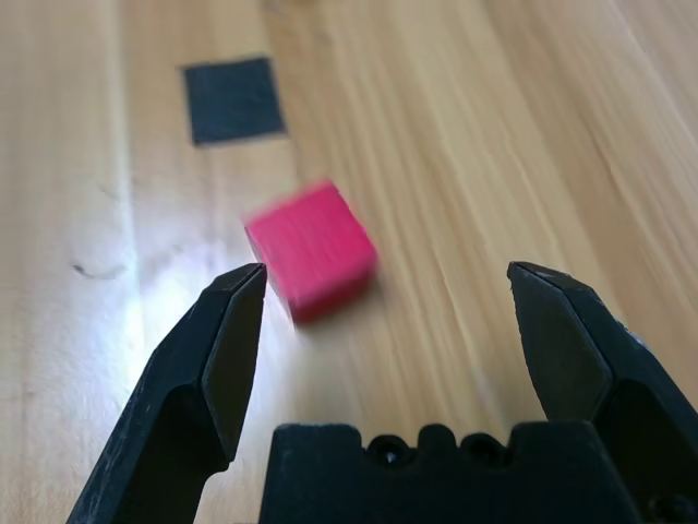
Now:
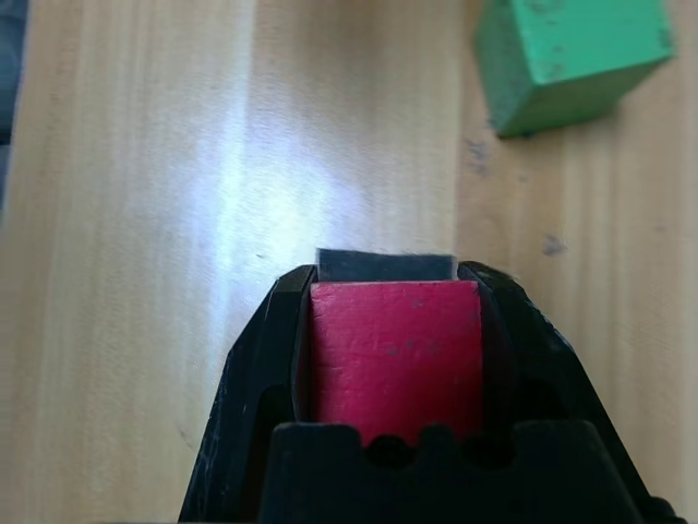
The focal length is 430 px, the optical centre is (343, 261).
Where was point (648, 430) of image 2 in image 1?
[411, 117]
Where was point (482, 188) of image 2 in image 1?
[280, 16]
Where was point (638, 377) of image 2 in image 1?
[398, 92]
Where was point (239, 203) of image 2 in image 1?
[121, 46]
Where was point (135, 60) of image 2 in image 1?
out of view
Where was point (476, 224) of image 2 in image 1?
[281, 34]
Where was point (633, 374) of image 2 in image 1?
[394, 91]
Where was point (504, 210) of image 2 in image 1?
[296, 25]
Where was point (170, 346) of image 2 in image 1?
[84, 133]
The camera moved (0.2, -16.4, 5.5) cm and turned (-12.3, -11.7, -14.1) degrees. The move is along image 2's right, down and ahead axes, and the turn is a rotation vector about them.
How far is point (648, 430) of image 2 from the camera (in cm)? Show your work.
In image 1: (411, 117)
Lens distortion: small
Without the rotation = (411, 117) rotated by (12.3, 11.7, 14.1) degrees = (570, 28)
Disparity in y = 28 - 430 = -402 px
Pixels from centre = 28 - 261 = -233 px
Depth = (focal length · move down - pixels from centre · move ahead) / disparity = (430 · (-16.4) - (-233) · 5.5) / (-402) = (-7052 - (-1281.5)) / (-402) = -5770.5 / (-402) = 14.4 cm
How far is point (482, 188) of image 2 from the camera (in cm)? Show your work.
In image 1: (280, 16)
Lens distortion: small
Without the rotation = (280, 16) rotated by (12.3, 11.7, 14.1) degrees = (450, -125)
Disparity in y = -125 - 188 = -313 px
Pixels from centre = -125 - 261 = -386 px
Depth = (focal length · move down - pixels from centre · move ahead) / disparity = (430 · (-16.4) - (-386) · 5.5) / (-313) = (-7052 - (-2123)) / (-313) = -4929 / (-313) = 15.7 cm
